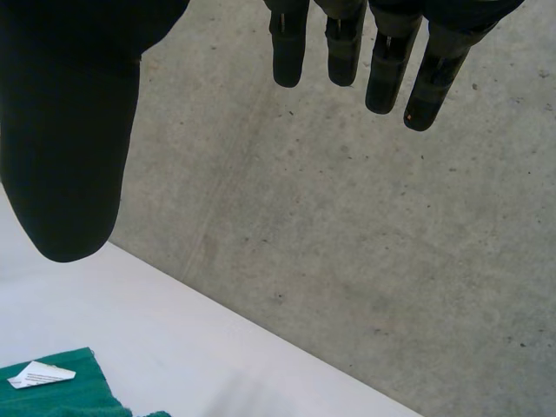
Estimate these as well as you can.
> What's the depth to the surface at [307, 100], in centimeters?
67.6 centimetres
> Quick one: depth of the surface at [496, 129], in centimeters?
60.3 centimetres
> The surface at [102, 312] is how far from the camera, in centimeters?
52.9 centimetres
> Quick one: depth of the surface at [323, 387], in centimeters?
59.9 centimetres
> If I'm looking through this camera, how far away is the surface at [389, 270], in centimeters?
65.6 centimetres
